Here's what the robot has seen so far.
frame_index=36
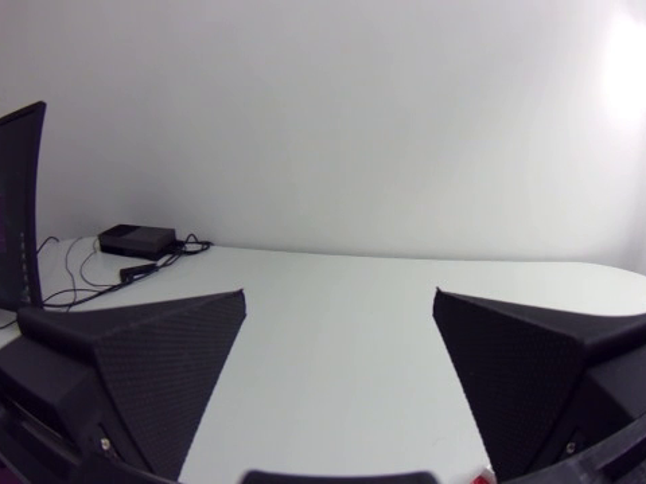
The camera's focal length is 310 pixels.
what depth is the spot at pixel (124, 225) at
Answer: About 83.6 centimeters.
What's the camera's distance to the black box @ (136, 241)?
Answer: The black box @ (136, 241) sits about 73.0 centimeters away.
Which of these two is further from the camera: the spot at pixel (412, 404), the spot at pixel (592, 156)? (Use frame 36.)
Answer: It's the spot at pixel (592, 156).
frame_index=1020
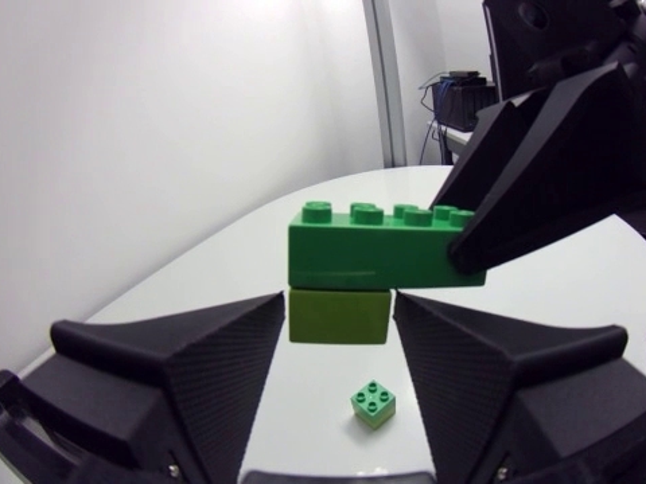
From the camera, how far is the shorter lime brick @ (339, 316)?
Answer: 9.2 centimeters, roughly.
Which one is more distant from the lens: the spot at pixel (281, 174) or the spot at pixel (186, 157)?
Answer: The spot at pixel (281, 174) is the more distant one.
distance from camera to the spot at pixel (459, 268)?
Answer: Looks like 8.4 centimeters.
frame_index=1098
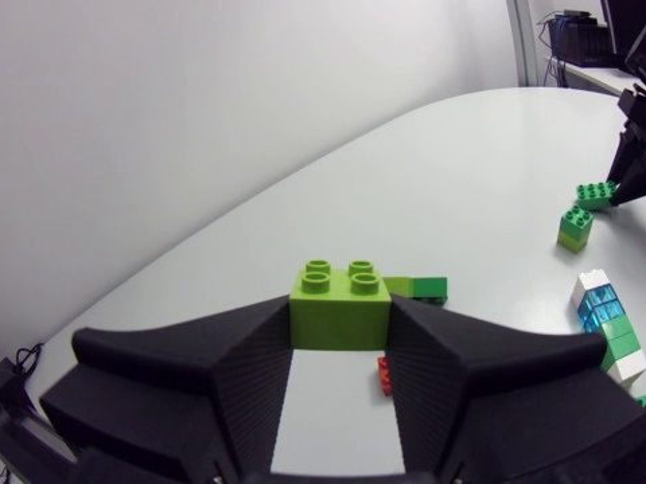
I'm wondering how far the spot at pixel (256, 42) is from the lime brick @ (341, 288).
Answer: I get 60.3 centimeters.
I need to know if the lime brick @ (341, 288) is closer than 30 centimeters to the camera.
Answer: Yes.
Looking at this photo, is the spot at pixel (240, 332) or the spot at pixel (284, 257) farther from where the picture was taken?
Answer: Farther: the spot at pixel (284, 257)
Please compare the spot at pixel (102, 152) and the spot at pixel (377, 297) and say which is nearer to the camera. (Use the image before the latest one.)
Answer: The spot at pixel (377, 297) sits closer.
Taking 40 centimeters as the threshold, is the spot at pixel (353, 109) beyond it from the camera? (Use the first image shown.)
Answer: Yes.
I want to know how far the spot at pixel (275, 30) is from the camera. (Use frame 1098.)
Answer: Its depth is about 52.2 centimeters.
